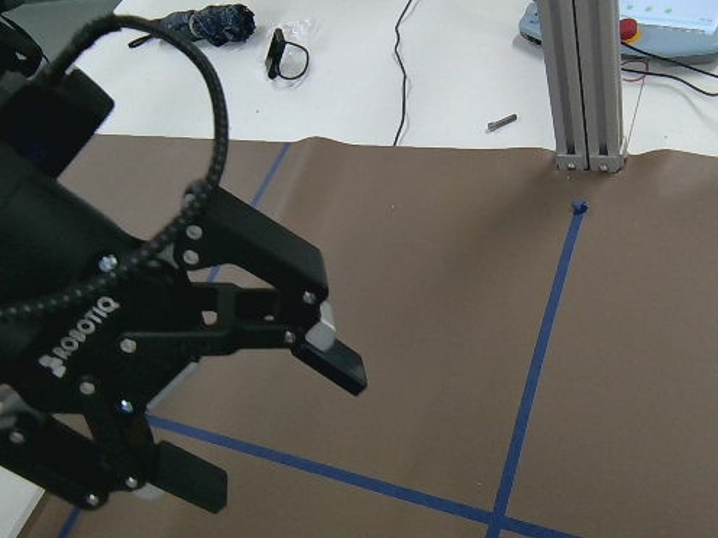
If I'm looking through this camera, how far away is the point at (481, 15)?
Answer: About 44.0in from the camera.
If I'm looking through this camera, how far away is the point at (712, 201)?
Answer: About 24.8in from the camera.
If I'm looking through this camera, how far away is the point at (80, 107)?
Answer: About 12.8in from the camera.
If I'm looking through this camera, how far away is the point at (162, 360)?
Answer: About 12.1in from the camera.
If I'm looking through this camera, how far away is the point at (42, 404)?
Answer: About 12.1in from the camera.
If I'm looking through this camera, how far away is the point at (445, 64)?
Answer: About 42.3in from the camera.
